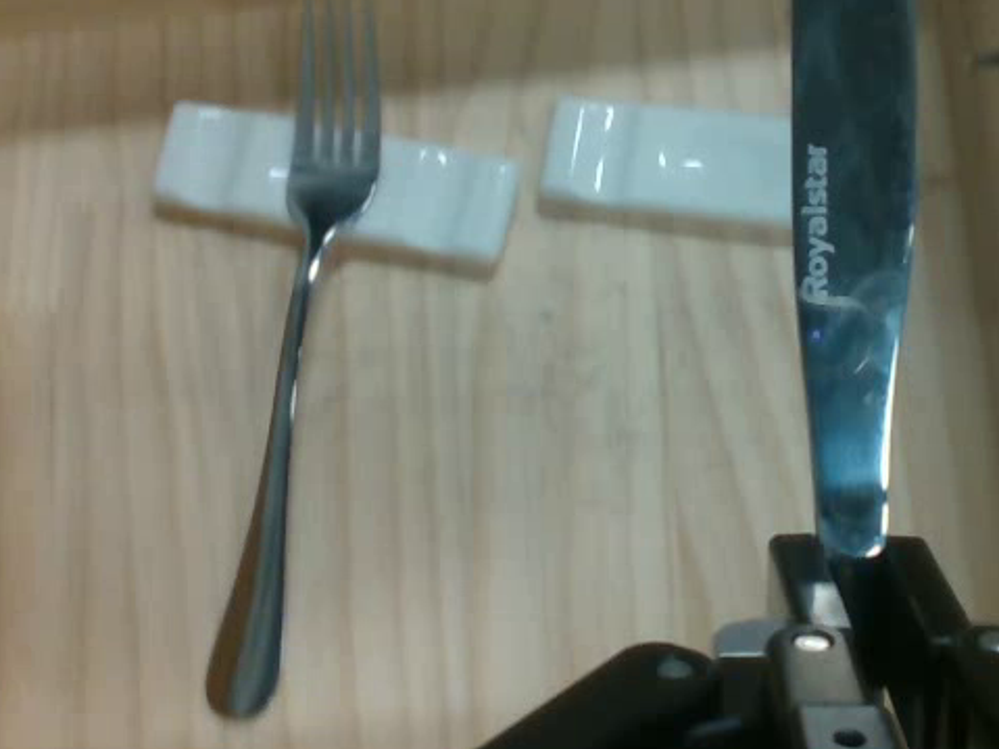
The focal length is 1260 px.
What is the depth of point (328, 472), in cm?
38.5
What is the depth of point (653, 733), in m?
0.124
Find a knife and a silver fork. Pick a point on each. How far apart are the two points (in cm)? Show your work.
Knife: pixel (856, 92), depth ≈ 16.9 cm
Silver fork: pixel (336, 161), depth ≈ 39.3 cm
Difference across the image ≈ 12.7 cm
Depth difference = 39.3 − 16.9 = 22.4 cm
Distance = √(difference across the image² + depth difference²) = √(12.7² + 22.4²) = 25.7 cm
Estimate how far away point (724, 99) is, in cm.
39.8
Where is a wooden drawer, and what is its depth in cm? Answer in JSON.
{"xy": [549, 457], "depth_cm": 37.9}
